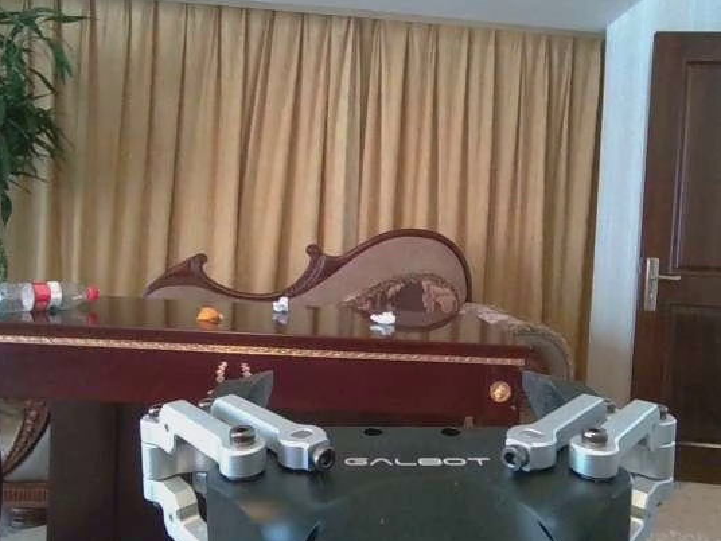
Which one is closer up, the table at pixel (x=219, y=353) or the point at (x=611, y=61)?
A) the point at (x=611, y=61)
B) the table at pixel (x=219, y=353)
B
If I'm looking through this camera, how far away is the point at (x=58, y=6)?
A) 2.08 meters
B) 3.01 meters
C) 4.36 meters
B
What depth does the camera see the scrap at pixel (x=207, y=315) at?
A) 1.15 meters
B) 1.68 meters
C) 2.44 meters
A
Pick the farther one: the point at (x=18, y=264) or the point at (x=113, y=431).
A) the point at (x=113, y=431)
B) the point at (x=18, y=264)
B
